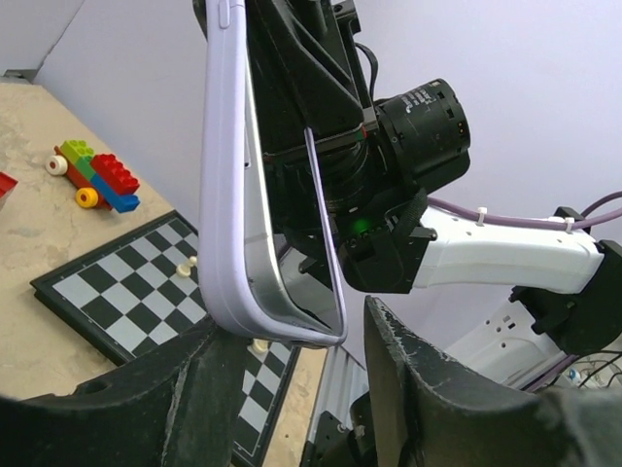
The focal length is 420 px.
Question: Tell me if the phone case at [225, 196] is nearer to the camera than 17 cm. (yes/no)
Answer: yes

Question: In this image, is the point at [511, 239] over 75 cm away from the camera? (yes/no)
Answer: no

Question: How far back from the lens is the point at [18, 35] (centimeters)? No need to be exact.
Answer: 68

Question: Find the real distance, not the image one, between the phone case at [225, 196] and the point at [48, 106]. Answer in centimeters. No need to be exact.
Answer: 78

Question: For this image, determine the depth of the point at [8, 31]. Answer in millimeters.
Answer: 654

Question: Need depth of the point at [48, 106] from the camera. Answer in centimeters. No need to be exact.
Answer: 71

